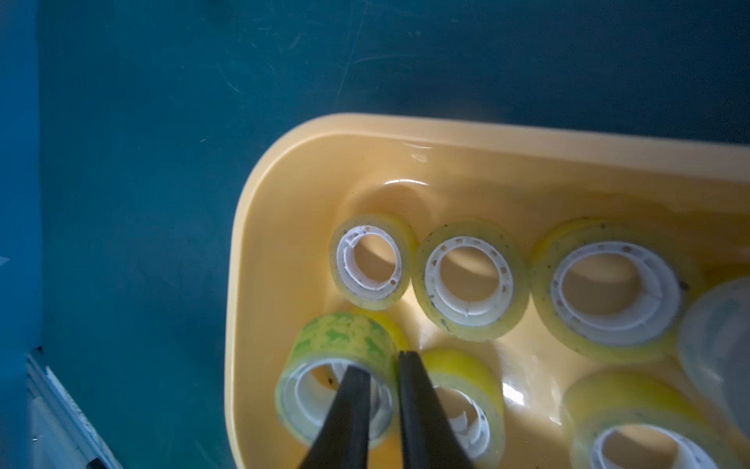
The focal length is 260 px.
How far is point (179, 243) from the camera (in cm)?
22.3
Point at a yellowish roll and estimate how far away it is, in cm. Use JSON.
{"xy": [613, 399], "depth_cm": 10.1}
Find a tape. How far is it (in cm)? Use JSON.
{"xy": [631, 336], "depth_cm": 9.1}
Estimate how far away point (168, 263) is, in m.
0.233
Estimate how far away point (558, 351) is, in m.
0.115
